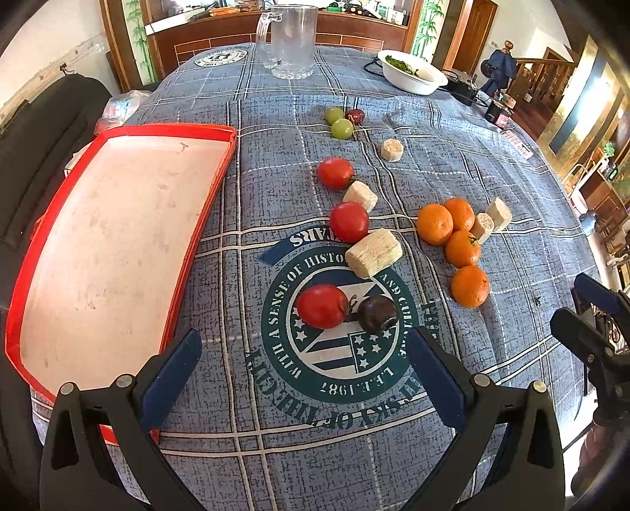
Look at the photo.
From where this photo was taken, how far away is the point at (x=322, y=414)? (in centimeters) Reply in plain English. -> The range from the camera to the point at (x=322, y=414) is 14 centimeters.
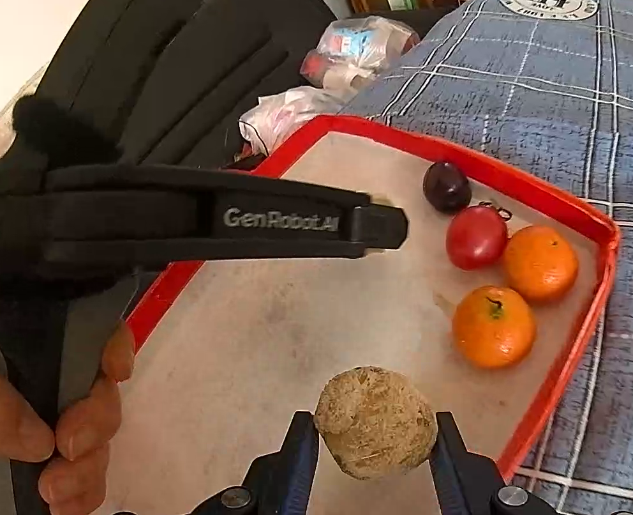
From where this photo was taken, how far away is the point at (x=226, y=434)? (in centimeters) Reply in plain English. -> The range from the camera to the point at (x=226, y=434) is 18 centimeters.
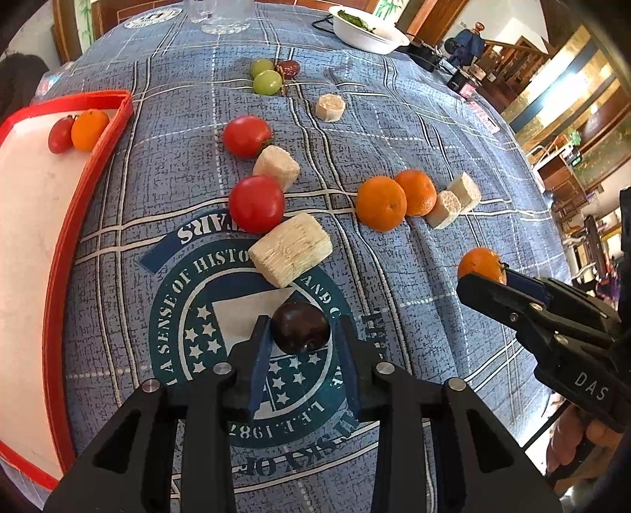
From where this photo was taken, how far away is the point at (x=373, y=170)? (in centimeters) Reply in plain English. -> The range from the camera to the point at (x=373, y=170) is 18 centimeters.
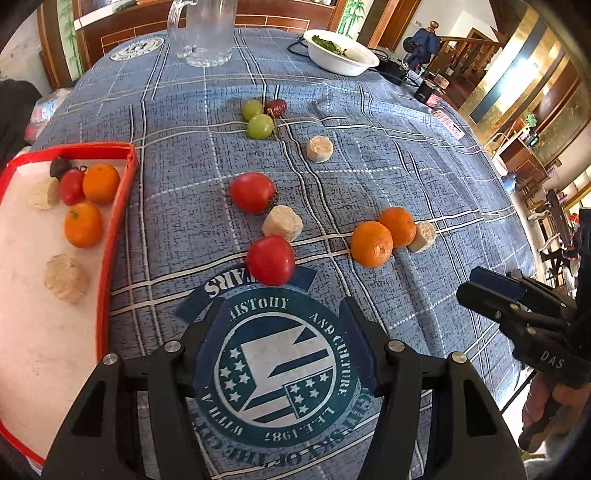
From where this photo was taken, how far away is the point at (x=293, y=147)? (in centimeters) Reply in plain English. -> The range from the camera to the point at (x=293, y=147) is 22 centimeters.
